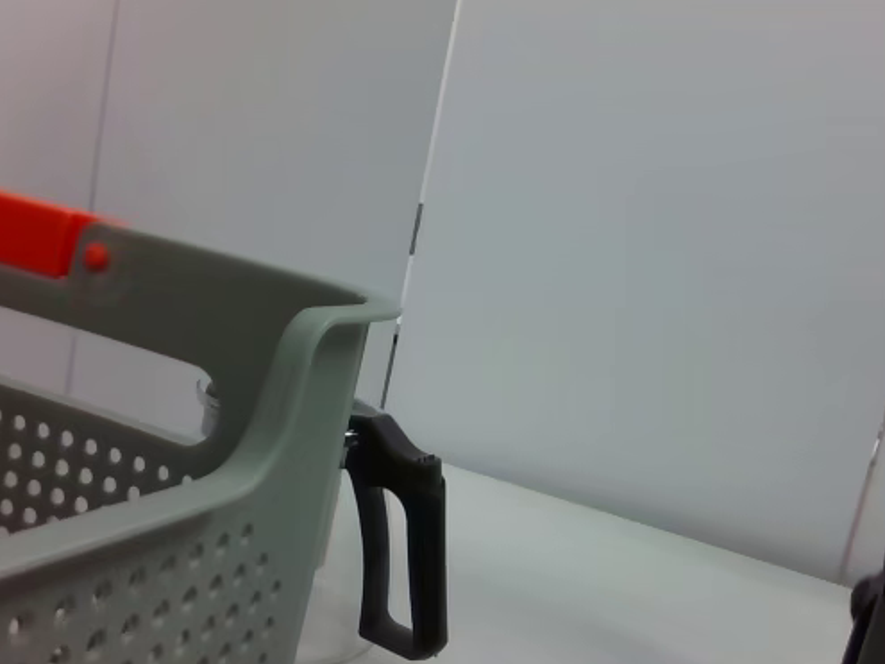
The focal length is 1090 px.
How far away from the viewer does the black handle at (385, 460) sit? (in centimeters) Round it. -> 47 centimeters
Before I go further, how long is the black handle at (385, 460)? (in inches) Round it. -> 4 inches
